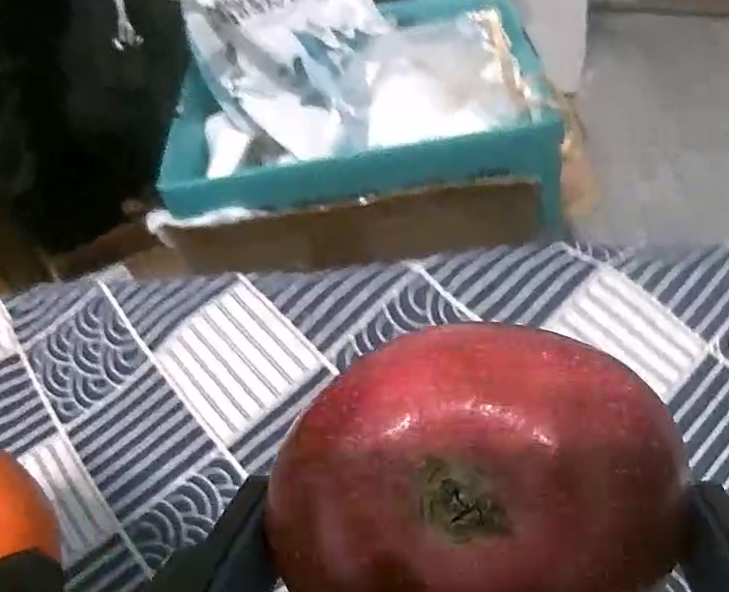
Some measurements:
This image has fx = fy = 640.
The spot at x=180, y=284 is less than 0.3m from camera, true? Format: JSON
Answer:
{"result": false}
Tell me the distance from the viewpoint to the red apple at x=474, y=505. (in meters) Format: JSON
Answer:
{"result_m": 0.088}
